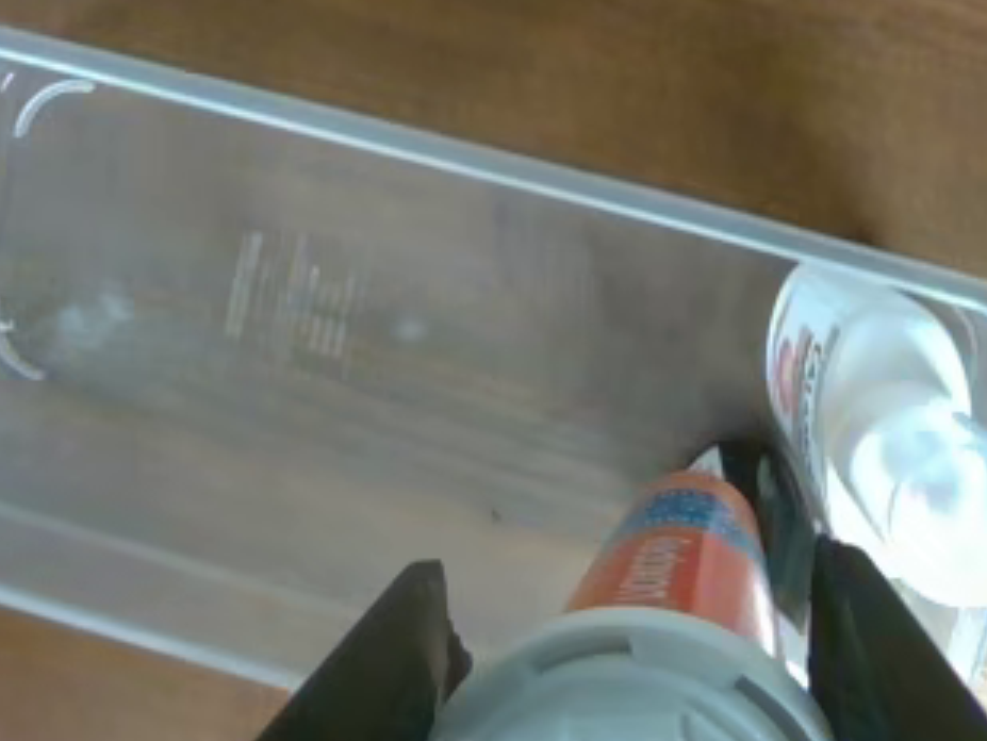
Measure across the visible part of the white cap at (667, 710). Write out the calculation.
Actual size: about 2.8 cm
Edges: (445, 710), (816, 710)
Size in pixels = 816 - 445 = 371 px
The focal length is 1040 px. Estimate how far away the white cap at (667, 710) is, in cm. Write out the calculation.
Depth = focal length * actual size / size in pixels = 1040 * 2.8 / 371 = 7.8 cm
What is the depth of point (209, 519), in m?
0.35
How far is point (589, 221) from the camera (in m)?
0.33
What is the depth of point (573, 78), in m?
0.32
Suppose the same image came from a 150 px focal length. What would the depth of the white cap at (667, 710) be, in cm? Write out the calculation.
Depth = focal length * actual size / size in pixels = 150 * 2.8 / 371 = 1.1 cm
